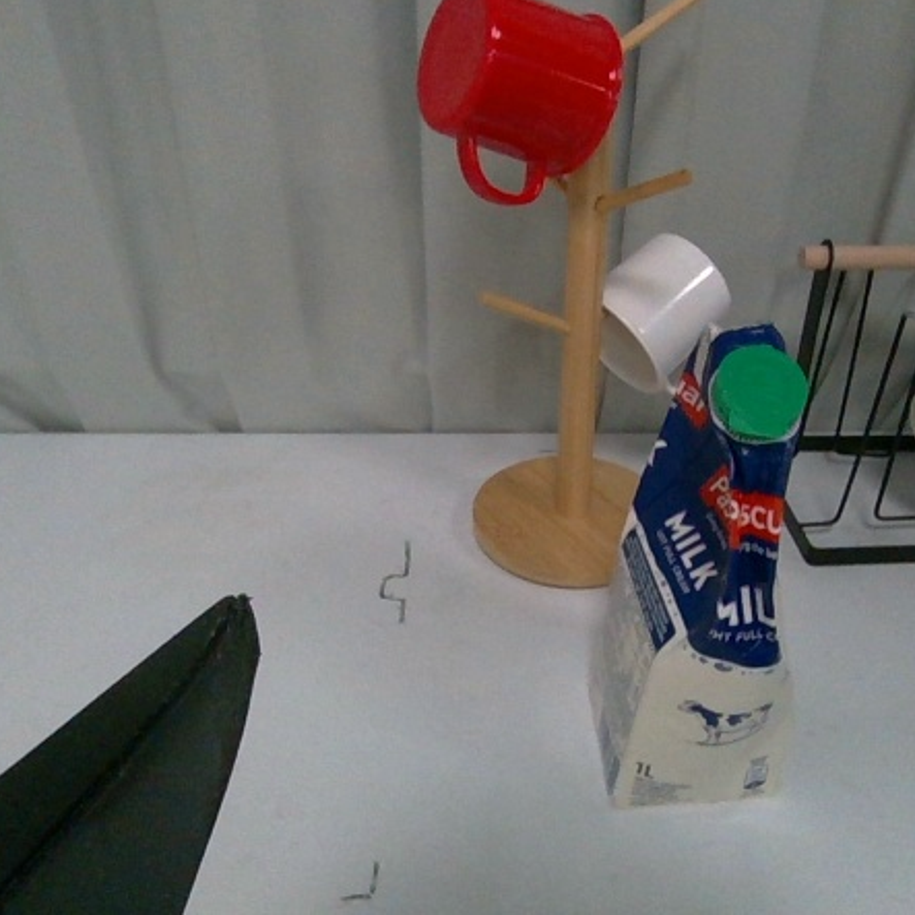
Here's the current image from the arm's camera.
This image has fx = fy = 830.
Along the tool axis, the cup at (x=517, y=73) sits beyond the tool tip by 28.6 centimeters.
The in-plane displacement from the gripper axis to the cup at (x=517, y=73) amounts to 0.2 centimeters left and 2.8 centimeters up.
